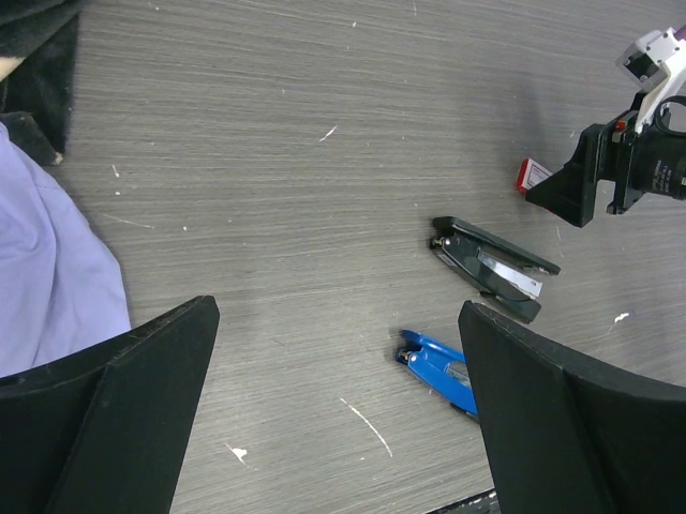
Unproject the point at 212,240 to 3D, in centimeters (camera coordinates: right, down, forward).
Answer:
(-10.8, -1.5, 34.9)

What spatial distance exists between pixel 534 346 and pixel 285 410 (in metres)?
0.30

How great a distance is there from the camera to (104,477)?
7.9 cm

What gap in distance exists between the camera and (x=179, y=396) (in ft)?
0.38

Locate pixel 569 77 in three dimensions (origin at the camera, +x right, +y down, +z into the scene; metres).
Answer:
(0.299, -0.239, 0.549)

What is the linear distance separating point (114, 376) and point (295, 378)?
0.968ft

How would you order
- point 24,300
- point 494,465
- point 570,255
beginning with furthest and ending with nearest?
1. point 570,255
2. point 24,300
3. point 494,465

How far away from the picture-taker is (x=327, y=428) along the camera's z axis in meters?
0.37

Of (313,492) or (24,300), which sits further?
(313,492)

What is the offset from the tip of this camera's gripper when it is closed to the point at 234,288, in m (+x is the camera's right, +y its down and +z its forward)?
(-0.089, 0.008, 0.203)

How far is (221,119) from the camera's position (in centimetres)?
36.1

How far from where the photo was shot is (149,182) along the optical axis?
333mm

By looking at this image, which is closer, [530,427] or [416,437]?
[530,427]

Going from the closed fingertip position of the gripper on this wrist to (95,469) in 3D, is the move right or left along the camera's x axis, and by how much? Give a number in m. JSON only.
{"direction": "left", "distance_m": 0.043}

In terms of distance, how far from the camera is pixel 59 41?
1.016ft

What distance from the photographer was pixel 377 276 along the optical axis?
0.41 metres

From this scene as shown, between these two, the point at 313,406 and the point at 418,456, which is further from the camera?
the point at 418,456

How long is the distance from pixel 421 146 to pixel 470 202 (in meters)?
0.08

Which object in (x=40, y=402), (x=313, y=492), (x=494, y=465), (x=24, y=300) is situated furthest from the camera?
(x=313, y=492)

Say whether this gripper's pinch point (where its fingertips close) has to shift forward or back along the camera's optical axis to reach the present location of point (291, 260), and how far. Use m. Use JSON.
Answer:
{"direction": "forward", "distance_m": 0.225}

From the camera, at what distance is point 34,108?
30.0 centimetres

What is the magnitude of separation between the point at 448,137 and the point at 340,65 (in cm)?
13.9

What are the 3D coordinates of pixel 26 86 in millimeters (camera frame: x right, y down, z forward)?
(-227, -124, 298)

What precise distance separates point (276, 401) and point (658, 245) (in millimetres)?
576

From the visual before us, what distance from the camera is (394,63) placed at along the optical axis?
0.44m

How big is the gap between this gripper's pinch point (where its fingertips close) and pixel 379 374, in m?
0.27

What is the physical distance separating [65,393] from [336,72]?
15.78 inches
